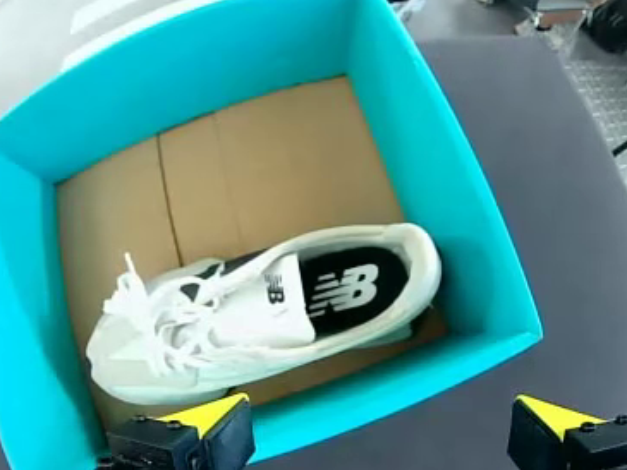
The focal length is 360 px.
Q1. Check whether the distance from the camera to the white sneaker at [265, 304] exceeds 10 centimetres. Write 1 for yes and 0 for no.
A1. 1

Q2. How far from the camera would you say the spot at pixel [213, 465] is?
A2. 8.0 centimetres

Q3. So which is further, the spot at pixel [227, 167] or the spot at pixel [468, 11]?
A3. The spot at pixel [468, 11]

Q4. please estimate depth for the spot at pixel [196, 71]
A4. 29.1 centimetres

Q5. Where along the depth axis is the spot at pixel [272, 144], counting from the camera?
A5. 34.4 centimetres

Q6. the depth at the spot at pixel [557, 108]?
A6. 37.0 centimetres

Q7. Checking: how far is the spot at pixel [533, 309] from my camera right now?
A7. 16.8 centimetres

